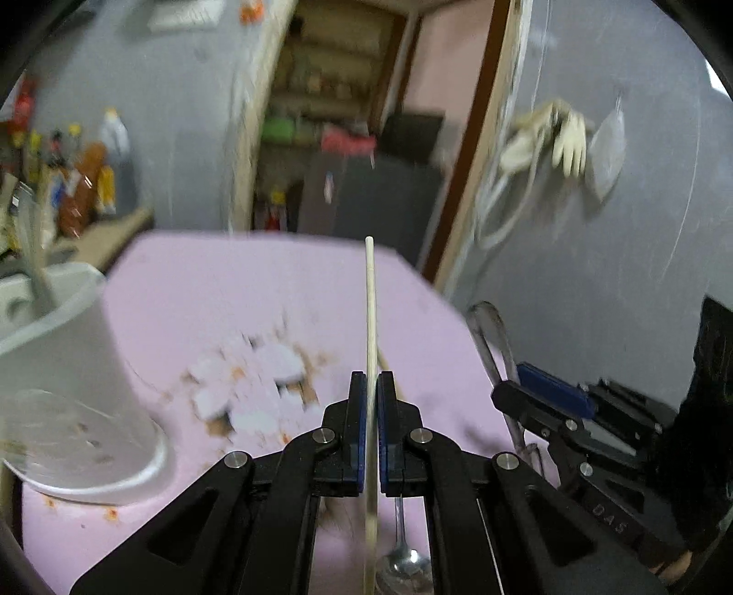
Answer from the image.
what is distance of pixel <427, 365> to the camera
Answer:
0.269 meters
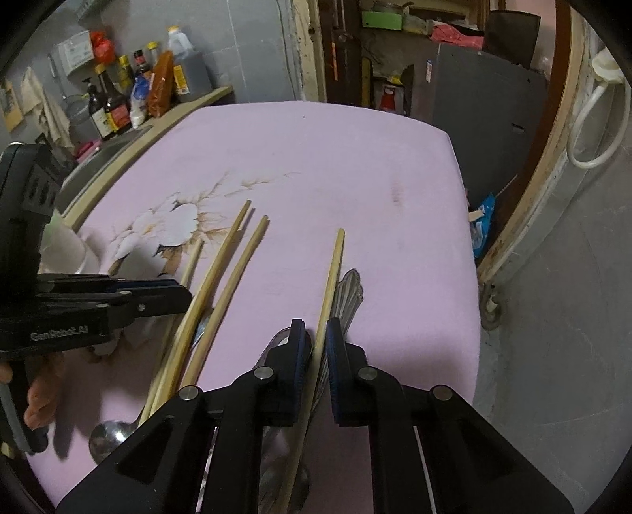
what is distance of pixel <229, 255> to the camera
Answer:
0.175 meters
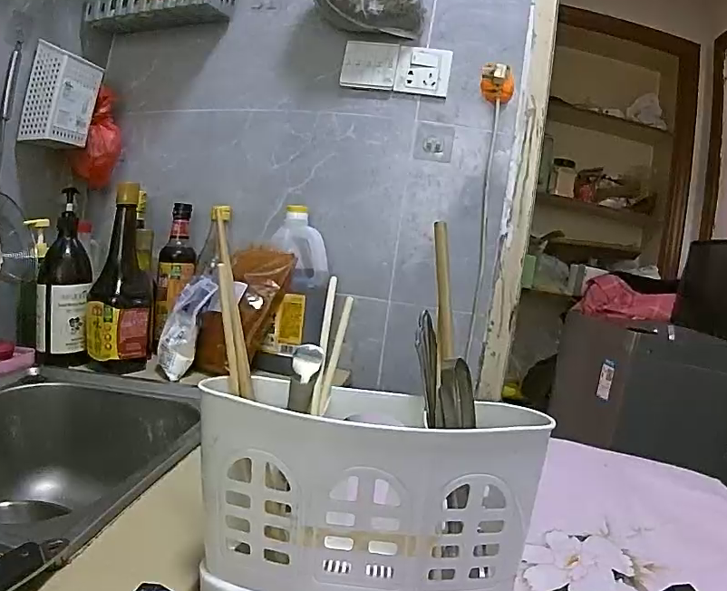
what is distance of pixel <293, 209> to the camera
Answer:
0.840 meters
